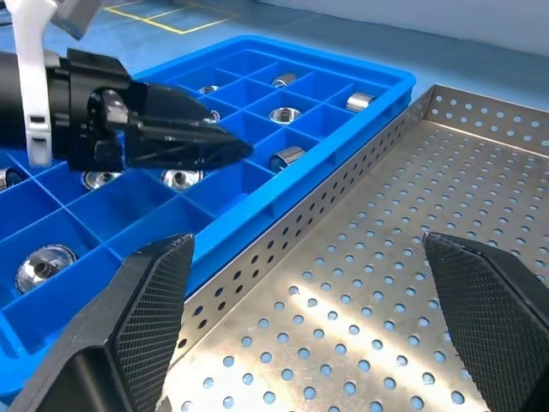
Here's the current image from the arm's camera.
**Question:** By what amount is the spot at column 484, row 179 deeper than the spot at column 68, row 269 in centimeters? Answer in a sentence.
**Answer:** Taking the spot at column 68, row 269 as the reference, the spot at column 484, row 179 is farther away by 12.9 cm.

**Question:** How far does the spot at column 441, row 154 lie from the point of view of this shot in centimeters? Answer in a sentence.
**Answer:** The spot at column 441, row 154 has a depth from the camera of 34.7 cm.

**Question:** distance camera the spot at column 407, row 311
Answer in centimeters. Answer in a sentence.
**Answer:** From the viewpoint of this photo, the spot at column 407, row 311 is 21.6 cm away.

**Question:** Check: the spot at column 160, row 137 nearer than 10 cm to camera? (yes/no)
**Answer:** no

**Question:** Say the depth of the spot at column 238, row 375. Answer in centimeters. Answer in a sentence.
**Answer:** The depth of the spot at column 238, row 375 is 18.9 cm.

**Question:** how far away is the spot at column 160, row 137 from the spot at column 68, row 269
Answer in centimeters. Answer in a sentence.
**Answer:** From the spot at column 68, row 269 to the spot at column 160, row 137 it is 9.0 cm.

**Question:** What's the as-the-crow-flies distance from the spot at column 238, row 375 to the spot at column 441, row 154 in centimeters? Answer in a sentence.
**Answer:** The Euclidean distance from the spot at column 238, row 375 to the spot at column 441, row 154 measures 29.0 cm.

